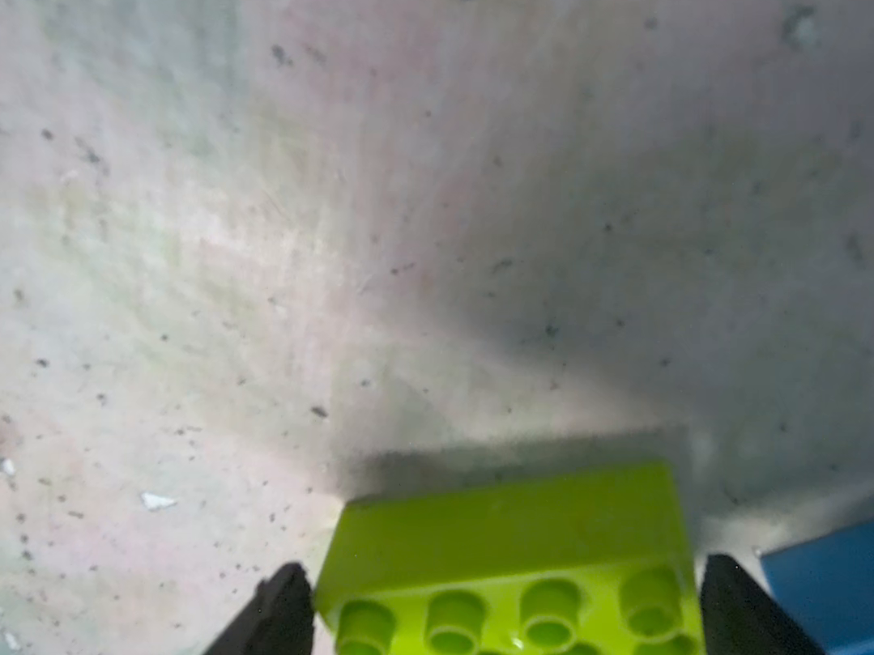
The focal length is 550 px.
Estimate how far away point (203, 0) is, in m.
0.07
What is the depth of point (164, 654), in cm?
13.7
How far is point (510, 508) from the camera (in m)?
0.10
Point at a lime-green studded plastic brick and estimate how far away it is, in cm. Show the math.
Location: (509, 589)
Endpoints: (326, 622), (693, 577)
Apparent span = √((693 − 326)² + (622 − 577)²) = 370 px
Physical span ≈ 6.3 cm
Depth = focal length × physical span ÷ apparent span = 550 × 6.3 ÷ 370 = 9.4 cm
